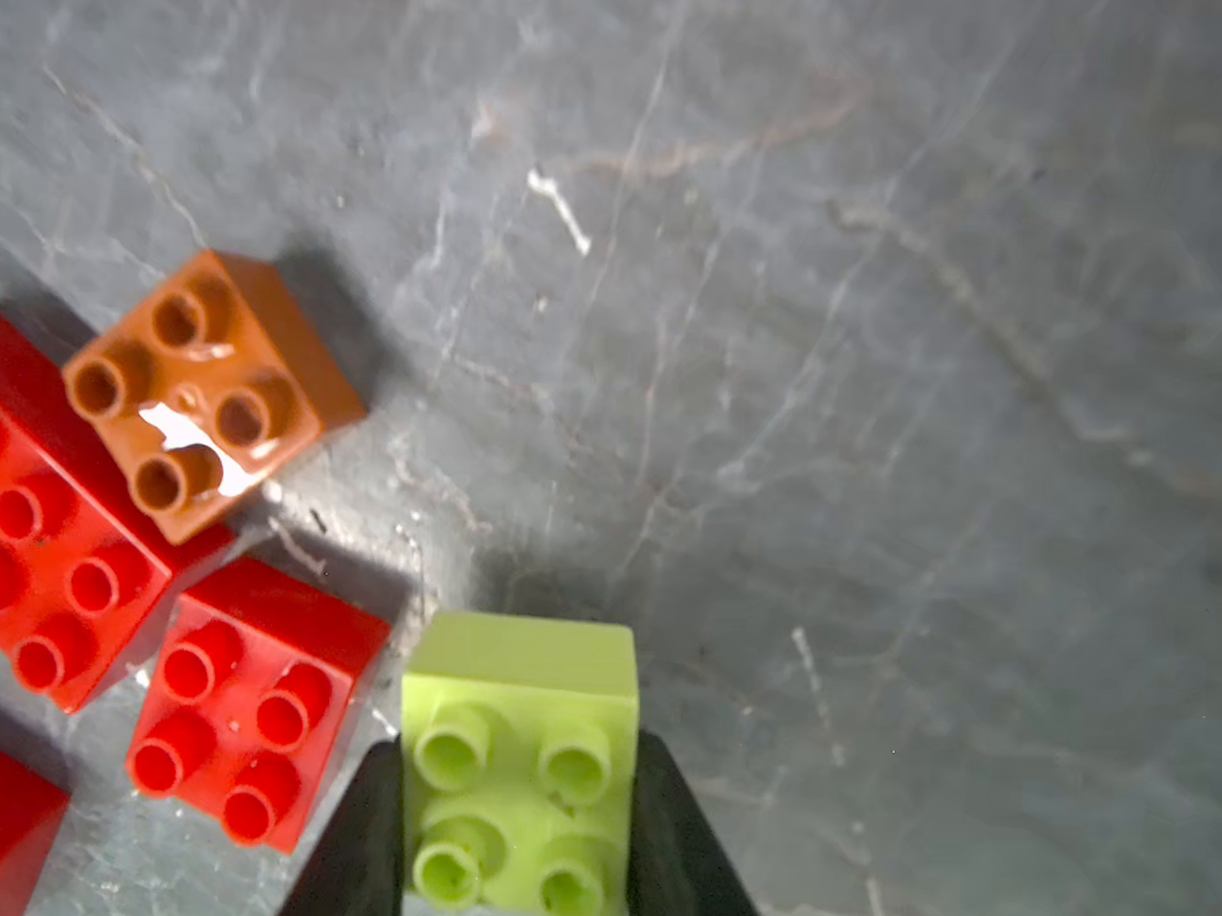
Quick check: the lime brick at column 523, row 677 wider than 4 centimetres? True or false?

False.

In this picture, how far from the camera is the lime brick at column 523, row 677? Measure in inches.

Approx. 3.3 inches.

